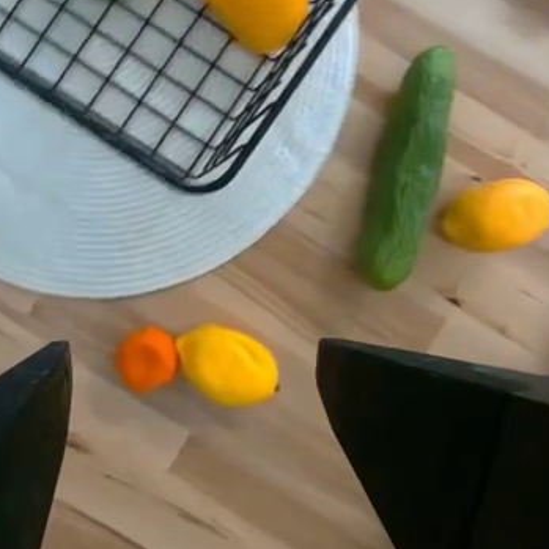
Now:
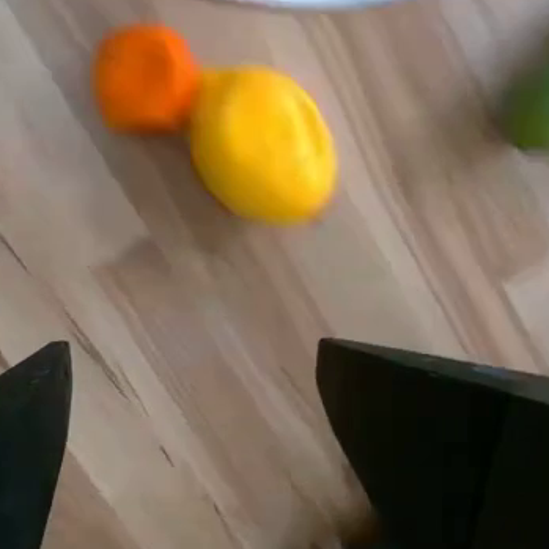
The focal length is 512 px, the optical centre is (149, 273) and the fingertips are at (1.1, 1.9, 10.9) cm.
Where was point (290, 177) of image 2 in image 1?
[249, 381]
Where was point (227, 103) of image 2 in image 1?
[197, 355]
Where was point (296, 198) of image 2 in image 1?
[259, 389]
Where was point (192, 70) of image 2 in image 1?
[170, 348]
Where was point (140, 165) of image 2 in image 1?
[173, 400]
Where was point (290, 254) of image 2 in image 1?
[279, 404]
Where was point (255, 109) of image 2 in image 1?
[213, 355]
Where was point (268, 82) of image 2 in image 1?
[213, 338]
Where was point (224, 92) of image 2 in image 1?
[192, 350]
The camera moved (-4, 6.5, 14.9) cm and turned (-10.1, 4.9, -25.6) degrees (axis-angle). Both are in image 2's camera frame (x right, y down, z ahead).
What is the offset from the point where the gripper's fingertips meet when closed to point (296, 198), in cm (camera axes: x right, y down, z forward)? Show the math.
Same point in image 1: (259, 389)
Lens distortion: small
Corrected for the turn = (259, 389) rotated by (10.1, -4.9, 25.6) degrees = (174, 324)
Disparity in y = 324 − 198 = 126 px
Pixels from centre = 324 − 273 = 51 px
Depth = (focal length × move down − pixels from centre × move ahead) / disparity = (512 × 6.5 − 51 × 14.9) / 126 = (3328 − 759.9) / 126 = 2568.1 / 126 = 20.4 cm
Right of the camera = (x − centre x) × depth / focal length = (296 − 149) × 20.4 / 512 = 5.9 cm
Down from the camera = (y − centre y) × depth / focal length = (198 − 273) × 20.4 / 512 = -3.0 cm
Offset = (right, down, depth) − fingertips = (5.9, -3.0, 20.4) − (1.1, 1.9, 10.9) = (4.8, -4.9, 9.5) cm
Between the fingers? no
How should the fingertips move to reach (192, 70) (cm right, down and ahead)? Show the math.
Same point in image 1: (170, 348)
Lens distortion: small
Corrected for the turn = (170, 348) rotated by (10.1, -4.9, 25.6) degrees = (113, 252)
Disparity in y = 252 − 70 = 182 px
Pixels from centre = 252 − 273 = -21 px
Depth = (focal length × move down − pixels from centre × move ahead) / disparity = (512 × 6.5 − (-21) × 14.9) / 182 = (3328 − (-312.9)) / 182 = 3640.9 / 182 = 20.0 cm
Right of the camera = (x − centre x) × depth / focal length = (192 − 149) × 20.0 / 512 = 1.7 cm
Down from the camera = (y − centre y) × depth / focal length = (70 − 273) × 20.0 / 512 = -7.9 cm
Offset = (right, down, depth) − fingertips = (1.7, -7.9, 20.0) − (1.1, 1.9, 10.9) = (0.6, -9.8, 9.1) cm
Between the fingers? no
